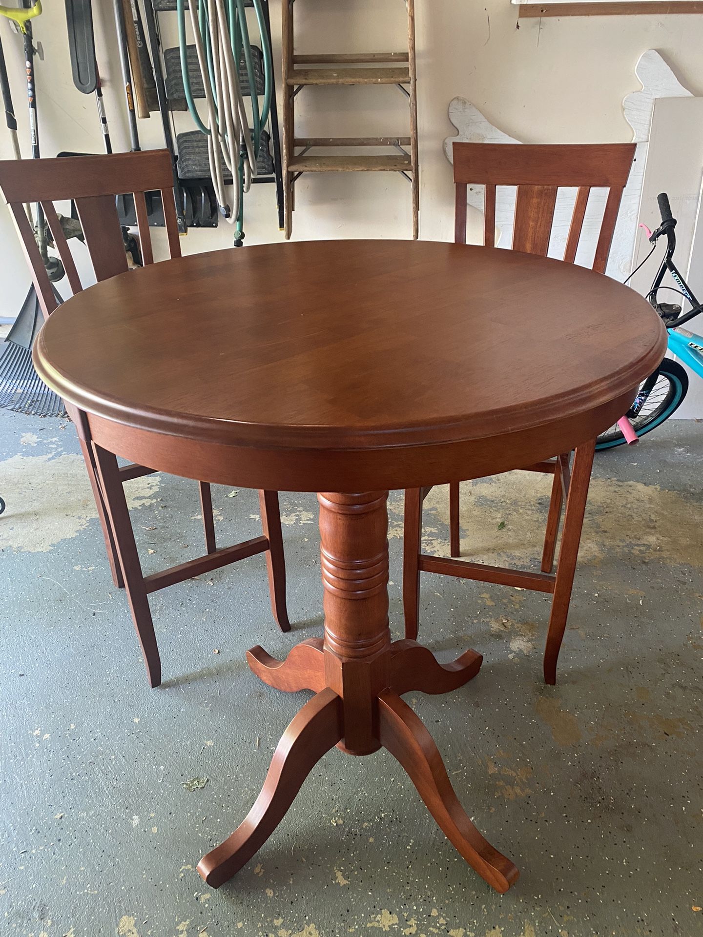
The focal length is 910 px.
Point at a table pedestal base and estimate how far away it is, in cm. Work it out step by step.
Location: (358, 694)
Endpoints: (355, 495), (482, 877)
Apparent span = √((482 - 355)² + (877 - 495)²) = 403 px
Real span ≈ 70.1 cm
Distance from the camera = focal length × real span / apparent span = 910 × 70.1 / 403 = 158.3 cm
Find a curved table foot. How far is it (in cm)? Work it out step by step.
Location: (439, 789)
Endpoints: (379, 697), (504, 890)
Apparent span = √((504 - 379)² + (890 - 697)²) = 230 px
Real span ≈ 39.3 cm
Distance from the camera = focal length × real span / apparent span = 910 × 39.3 / 230 = 155.5 cm
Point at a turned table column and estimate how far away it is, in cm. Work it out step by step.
Location: (355, 609)
Endpoints: (353, 495), (361, 753)
Apparent span = √((361 - 353)² + (753 - 495)²) = 258 px
Real span ≈ 44.9 cm
Distance from the camera = focal length × real span / apparent span = 910 × 44.9 / 258 = 158.4 cm
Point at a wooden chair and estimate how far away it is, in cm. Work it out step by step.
Location: (527, 237)
Endpoints: (546, 679), (549, 147)
Apparent span = √((549 - 546)² + (679 - 147)²) = 532 px
Real span ≈ 115.8 cm
Distance from the camera = focal length × real span / apparent span = 910 × 115.8 / 532 = 198.1 cm
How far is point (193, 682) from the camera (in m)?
1.935
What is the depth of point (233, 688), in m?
1.913
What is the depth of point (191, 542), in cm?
243.7
